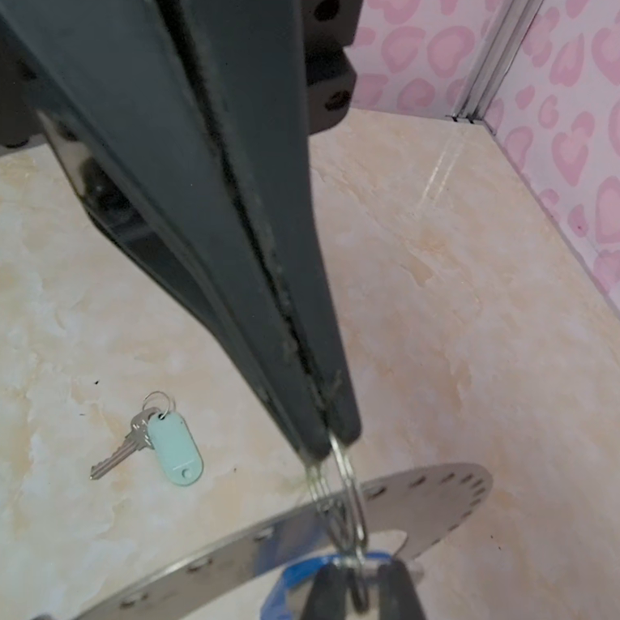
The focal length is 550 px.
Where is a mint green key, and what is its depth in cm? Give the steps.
Position in the image: (168, 433)
Endpoints: (158, 413), (191, 483)
Span in the image = √((191 - 158)² + (483 - 413)²) = 77 px
Physical span ≈ 4.7 cm
Distance = focal length · physical span / span in the image = 550 · 4.7 / 77 = 33.6 cm
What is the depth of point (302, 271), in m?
0.08
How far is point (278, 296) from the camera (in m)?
0.08
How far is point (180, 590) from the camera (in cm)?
9.4
